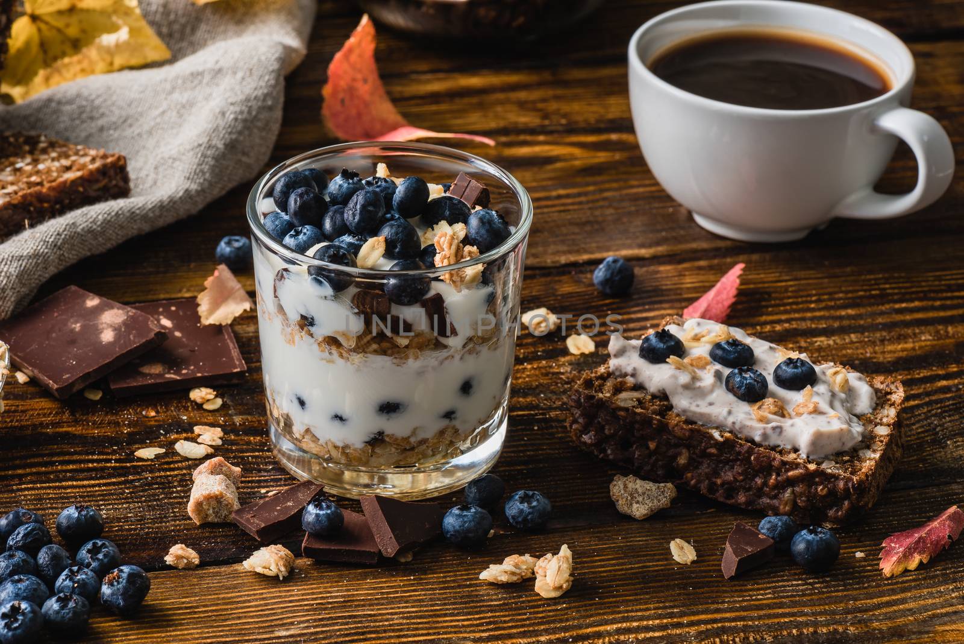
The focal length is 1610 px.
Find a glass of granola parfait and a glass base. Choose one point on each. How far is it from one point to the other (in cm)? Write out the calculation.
Glass of granola parfait: pixel (387, 312), depth ≈ 45.1 cm
Glass base: pixel (401, 474), depth ≈ 48.6 cm
Difference in the image plane ≈ 4.9 cm
Depth difference = 48.6 − 45.1 = 3.5 cm
Distance = √(difference in the image plane² + depth difference²) = √(4.9² + 3.5²) = 6.0 cm
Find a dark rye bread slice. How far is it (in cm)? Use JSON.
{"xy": [737, 457], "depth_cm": 48.7}
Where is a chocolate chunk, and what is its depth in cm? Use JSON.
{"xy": [181, 353], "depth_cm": 54.8}
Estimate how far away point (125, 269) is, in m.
0.597
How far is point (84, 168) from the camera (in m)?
0.606
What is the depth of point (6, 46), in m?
0.644
